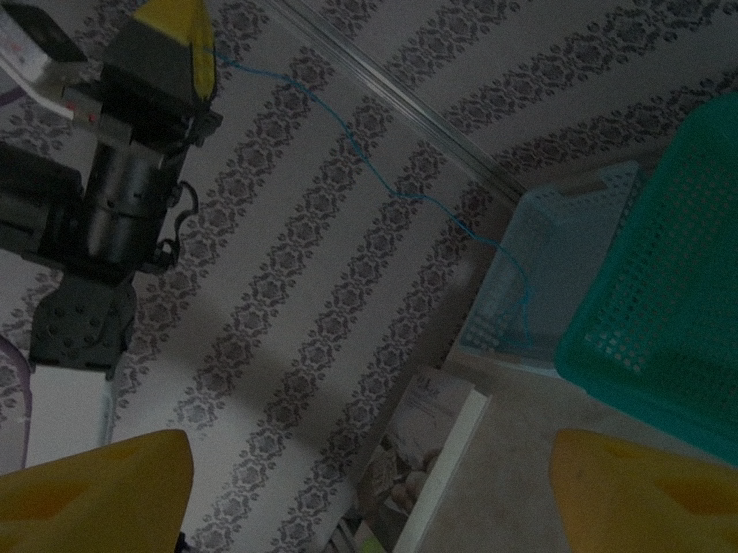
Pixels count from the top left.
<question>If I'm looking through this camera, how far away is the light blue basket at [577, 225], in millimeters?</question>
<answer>724</answer>
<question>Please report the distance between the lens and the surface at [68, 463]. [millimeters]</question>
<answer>75</answer>
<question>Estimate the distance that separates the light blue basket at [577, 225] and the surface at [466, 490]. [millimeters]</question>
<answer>441</answer>
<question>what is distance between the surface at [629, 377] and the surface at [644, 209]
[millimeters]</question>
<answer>185</answer>
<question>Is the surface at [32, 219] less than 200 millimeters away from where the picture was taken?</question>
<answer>No.</answer>
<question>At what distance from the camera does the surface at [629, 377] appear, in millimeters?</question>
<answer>493</answer>
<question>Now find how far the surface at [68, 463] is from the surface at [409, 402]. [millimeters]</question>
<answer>748</answer>
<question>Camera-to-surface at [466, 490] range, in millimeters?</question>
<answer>635</answer>
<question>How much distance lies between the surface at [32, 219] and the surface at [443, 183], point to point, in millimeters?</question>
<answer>715</answer>
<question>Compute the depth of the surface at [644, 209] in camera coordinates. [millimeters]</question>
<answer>490</answer>
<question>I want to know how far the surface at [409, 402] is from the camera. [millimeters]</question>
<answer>790</answer>
